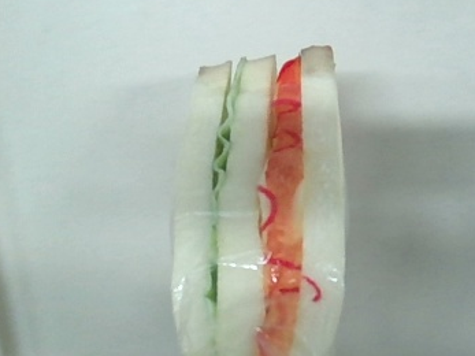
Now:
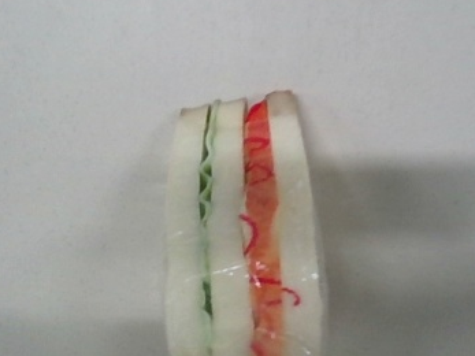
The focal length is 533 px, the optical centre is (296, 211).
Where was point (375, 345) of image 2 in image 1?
[458, 283]
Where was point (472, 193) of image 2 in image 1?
out of view
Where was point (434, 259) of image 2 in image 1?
out of view
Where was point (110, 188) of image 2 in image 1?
hidden
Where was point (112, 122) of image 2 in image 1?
hidden
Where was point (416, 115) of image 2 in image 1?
out of view
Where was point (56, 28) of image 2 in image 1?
out of view
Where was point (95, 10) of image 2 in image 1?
out of view
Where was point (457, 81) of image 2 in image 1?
out of view
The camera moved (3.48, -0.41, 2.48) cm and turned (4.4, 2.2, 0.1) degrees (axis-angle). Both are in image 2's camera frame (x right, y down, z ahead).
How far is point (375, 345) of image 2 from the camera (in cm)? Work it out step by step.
Match in image 1: (458, 283)
Lens distortion: small
Without the rotation = (458, 283) rotated by (-4.4, -2.2, -0.1) degrees = (438, 324)
Shift in x = 438 - 375 = 63 px
Pixels from centre = 438 - 296 = 142 px
Depth = (focal length * move right - pixels from centre * move ahead) / shift = (533 * 3.48 - 142 * 2.48) / 63 = (1854.84 - 352.16) / 63 = 1502.68 / 63 = 23.9 cm
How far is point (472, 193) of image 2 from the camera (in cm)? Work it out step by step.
Match in image 1: out of view, so can't triangulate
Depth ≈ 22.4 cm
